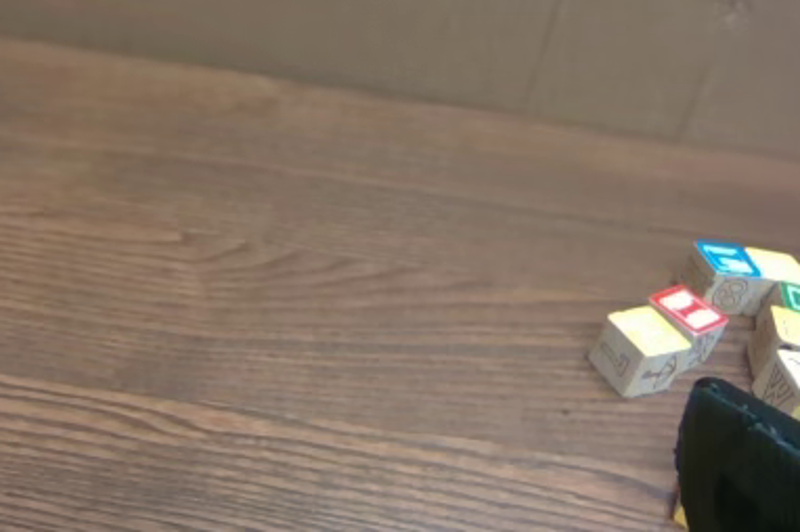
How far is the fingertip position from the pale lettered cube at (639,350)? Tell me briefly. -> Approximately 27.8 cm.
What lateral offset separates the red-bordered wooden cube at (700,321) from the gripper's fingertips? Tell me briefly. -> Estimate: 19.6 cm right.
Looking down the gripper's axis, how far ahead of the tips is the red-bordered wooden cube at (700,321)? Tell me briefly. -> 20.5 cm more.
